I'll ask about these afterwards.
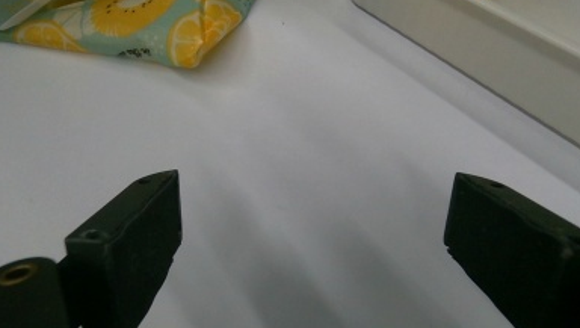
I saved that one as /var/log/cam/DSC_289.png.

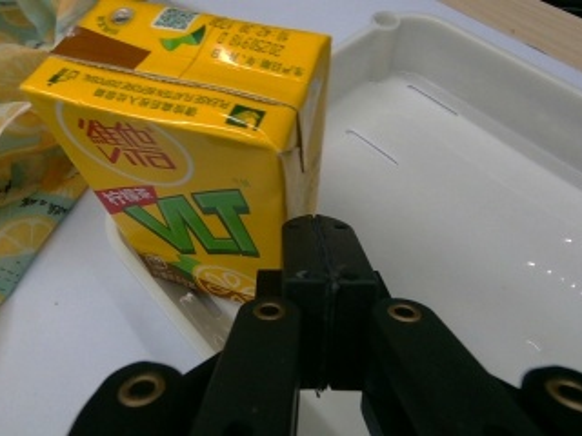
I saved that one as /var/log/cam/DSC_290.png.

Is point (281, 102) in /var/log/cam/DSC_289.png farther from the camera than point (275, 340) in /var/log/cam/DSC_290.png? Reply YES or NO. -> YES
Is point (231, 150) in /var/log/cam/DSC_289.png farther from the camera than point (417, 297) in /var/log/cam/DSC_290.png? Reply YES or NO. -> NO
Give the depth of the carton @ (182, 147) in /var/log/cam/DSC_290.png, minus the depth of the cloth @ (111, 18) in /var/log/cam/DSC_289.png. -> -6.9 cm
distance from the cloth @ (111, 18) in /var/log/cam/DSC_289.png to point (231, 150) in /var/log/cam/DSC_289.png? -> approximately 9.1 cm
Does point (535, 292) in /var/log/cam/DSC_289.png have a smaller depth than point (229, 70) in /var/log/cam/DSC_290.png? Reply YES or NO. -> YES
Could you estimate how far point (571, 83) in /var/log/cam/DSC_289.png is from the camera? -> approximately 12.9 cm
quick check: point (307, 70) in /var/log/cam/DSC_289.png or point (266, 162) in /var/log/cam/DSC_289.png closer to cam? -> point (266, 162) in /var/log/cam/DSC_289.png
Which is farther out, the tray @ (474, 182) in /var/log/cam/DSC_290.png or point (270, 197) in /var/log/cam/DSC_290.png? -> the tray @ (474, 182) in /var/log/cam/DSC_290.png
